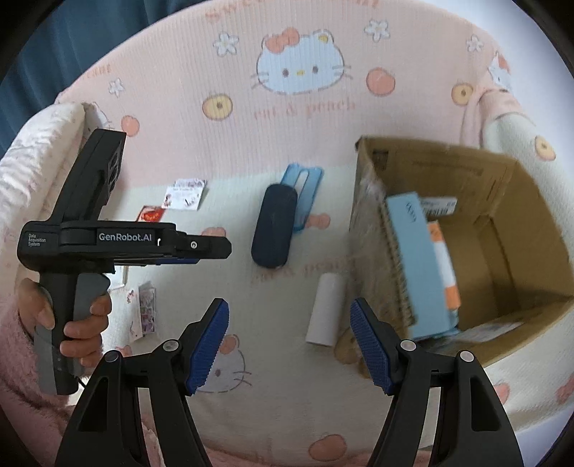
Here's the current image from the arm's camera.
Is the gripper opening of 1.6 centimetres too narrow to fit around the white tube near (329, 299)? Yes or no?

yes

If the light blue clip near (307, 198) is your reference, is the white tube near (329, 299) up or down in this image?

down

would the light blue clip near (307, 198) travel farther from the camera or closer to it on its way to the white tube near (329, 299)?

closer

